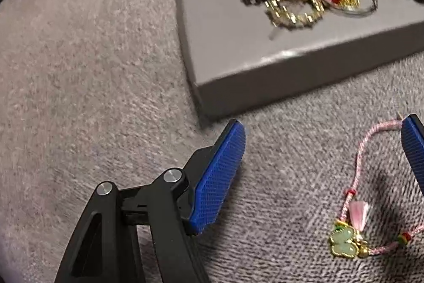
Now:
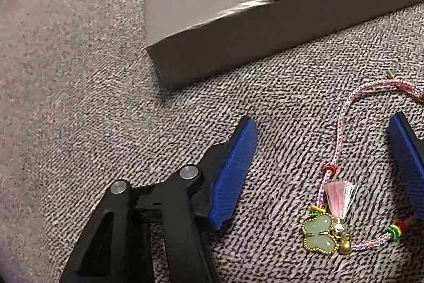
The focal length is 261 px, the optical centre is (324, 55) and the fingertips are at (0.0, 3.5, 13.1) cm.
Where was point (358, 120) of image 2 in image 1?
[372, 152]
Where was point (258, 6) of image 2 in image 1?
[295, 55]
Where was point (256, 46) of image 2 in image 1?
[289, 87]
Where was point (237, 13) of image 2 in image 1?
[277, 61]
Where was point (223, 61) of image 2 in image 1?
[260, 98]
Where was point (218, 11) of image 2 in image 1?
[262, 57]
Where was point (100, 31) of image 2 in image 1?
[133, 55]
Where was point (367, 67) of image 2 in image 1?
[381, 109]
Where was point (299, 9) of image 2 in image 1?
[327, 59]
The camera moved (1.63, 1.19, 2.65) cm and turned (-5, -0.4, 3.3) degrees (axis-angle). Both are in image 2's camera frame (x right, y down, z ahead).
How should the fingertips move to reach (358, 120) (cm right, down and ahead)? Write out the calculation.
Match in image 1: (372, 152)
Lens distortion: too large to triangulate
Estimated depth ≈ 12.0 cm
Right of the camera = (x - centre x) * depth / focal length = (358 - 324) * 12.0 / 261 = 1.6 cm
Down from the camera = (y - centre y) * depth / focal length = (120 - 55) * 12.0 / 261 = 3.0 cm
Offset = (right, down, depth) - fingertips = (1.6, 3.0, 12.0) - (0.0, 3.5, 13.1) = (1.6, -0.5, -1.1) cm
Would closing now pinch that exact spot? yes
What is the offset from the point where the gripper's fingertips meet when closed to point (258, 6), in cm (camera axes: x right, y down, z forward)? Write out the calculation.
Match in image 1: (295, 55)
Lens distortion: small
Corrected for the turn = (295, 55) rotated by (5, 0.4, -3.3) degrees = (296, 34)
Shift in x = 296 - 258 = 38 px
Pixels from centre = 296 - 324 = -28 px
Depth = (focal length * move right - pixels from centre * move ahead) / shift = (261 * 1.63 - (-28) * 2.65) / 38 = (425.43 - (-74.2)) / 38 = 499.63 / 38 = 13.1 cm
Right of the camera ≈ -3.4 cm
Down from the camera ≈ -2.6 cm
Offset = (right, down, depth) - fingertips = (-3.4, -2.6, 13.1) - (0.0, 3.5, 13.1) = (-3.4, -6.1, 0.0) cm
Would closing now pinch that exact spot? no
